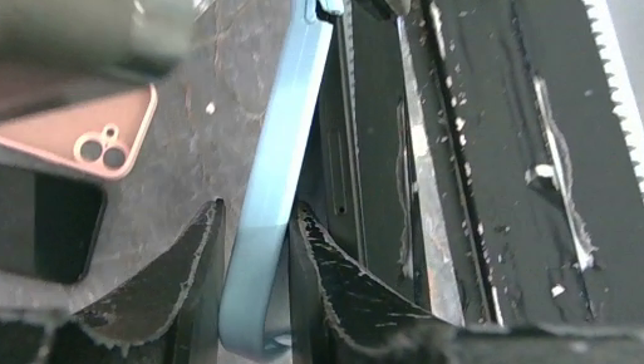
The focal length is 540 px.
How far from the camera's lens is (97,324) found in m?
0.07

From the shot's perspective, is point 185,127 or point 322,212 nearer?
point 322,212

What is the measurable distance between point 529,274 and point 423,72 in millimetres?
157

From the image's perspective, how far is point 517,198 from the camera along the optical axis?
15.38 inches

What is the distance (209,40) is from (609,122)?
0.29m

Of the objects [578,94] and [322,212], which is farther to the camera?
[578,94]

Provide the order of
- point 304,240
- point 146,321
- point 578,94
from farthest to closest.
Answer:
point 578,94 → point 304,240 → point 146,321

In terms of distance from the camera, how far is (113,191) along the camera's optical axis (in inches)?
14.64

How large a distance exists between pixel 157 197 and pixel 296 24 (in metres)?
0.27

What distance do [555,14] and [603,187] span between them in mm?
131

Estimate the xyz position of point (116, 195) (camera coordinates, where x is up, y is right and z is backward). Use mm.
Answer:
(-10, -146, -372)

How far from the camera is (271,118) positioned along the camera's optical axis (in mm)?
125

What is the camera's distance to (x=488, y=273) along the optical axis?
38.2 cm

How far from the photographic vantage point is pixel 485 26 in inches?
16.13

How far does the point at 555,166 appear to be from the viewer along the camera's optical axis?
0.39m

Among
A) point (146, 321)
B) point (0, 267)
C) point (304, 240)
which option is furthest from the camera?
point (0, 267)

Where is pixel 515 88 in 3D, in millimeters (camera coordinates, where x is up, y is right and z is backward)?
(68, 138, -404)

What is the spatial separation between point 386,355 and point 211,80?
367mm

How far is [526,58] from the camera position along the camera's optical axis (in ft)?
1.33

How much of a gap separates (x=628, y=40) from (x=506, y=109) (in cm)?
10.7

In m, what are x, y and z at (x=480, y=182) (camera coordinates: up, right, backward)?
(0.000, 0.108, -0.391)

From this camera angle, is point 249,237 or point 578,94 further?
point 578,94

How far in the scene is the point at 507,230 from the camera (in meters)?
0.39
